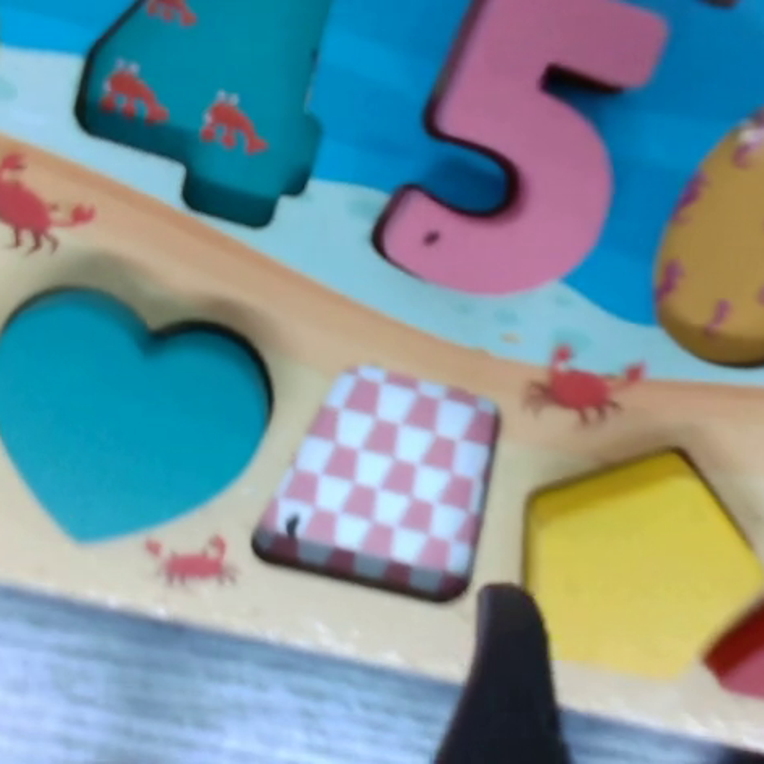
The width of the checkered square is 3 cm.
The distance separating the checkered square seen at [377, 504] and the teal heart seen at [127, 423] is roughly 4 cm.
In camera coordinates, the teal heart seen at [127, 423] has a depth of 13 cm.
